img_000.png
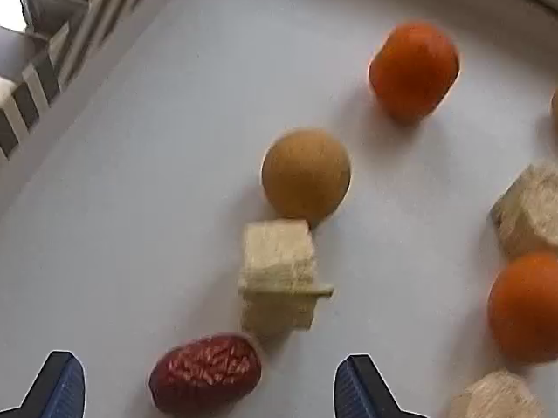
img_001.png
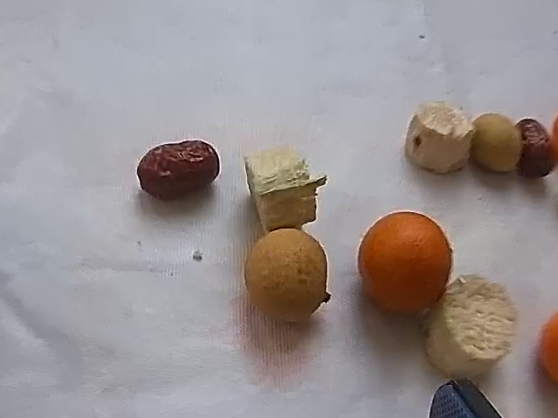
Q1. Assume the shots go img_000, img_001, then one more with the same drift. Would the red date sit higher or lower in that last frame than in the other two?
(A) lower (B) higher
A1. (B) higher

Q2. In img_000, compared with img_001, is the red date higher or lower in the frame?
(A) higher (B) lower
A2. (B) lower

